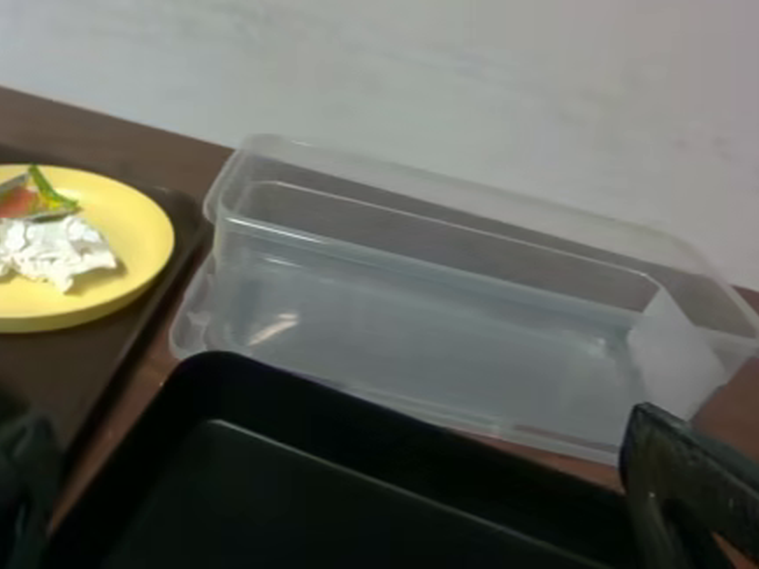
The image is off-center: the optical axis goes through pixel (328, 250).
What is the position of the white tissue relative to the gripper's fingertip point, as x, y, z in meters with camera axes x right, y down, z forward?
Answer: [-0.173, -0.034, 0.259]
